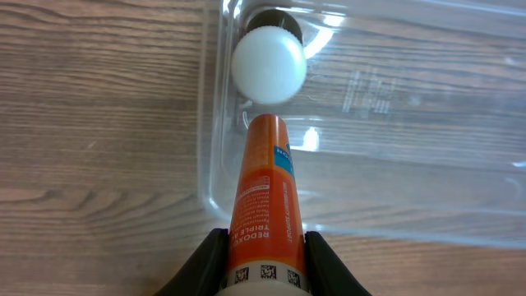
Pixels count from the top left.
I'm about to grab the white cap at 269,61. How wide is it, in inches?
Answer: about 1.1 in
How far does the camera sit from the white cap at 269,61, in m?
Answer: about 0.100 m
